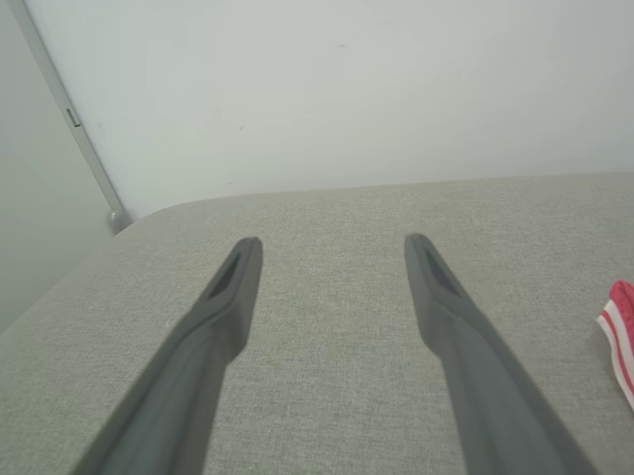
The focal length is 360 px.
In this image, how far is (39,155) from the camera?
0.687 metres

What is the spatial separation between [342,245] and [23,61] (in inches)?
27.70

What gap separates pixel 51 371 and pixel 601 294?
412mm

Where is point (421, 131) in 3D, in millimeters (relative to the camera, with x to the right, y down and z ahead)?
(183, -186, 604)

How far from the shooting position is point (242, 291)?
87 mm

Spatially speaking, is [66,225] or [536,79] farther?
[66,225]

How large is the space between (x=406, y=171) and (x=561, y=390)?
0.507m

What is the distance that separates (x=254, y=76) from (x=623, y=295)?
612 mm

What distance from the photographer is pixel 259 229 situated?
1.352 feet

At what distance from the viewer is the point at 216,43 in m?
0.611

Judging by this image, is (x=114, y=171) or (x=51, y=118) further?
(x=114, y=171)

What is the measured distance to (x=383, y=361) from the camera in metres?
0.230

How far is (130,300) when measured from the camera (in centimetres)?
34.5

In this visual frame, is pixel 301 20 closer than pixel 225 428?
No

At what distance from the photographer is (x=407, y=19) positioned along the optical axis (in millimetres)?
519

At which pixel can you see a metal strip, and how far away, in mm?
[64, 114], 731 mm

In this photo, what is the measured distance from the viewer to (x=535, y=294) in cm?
24.7

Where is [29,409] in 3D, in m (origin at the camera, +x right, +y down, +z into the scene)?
(-0.200, 0.120, 0.263)
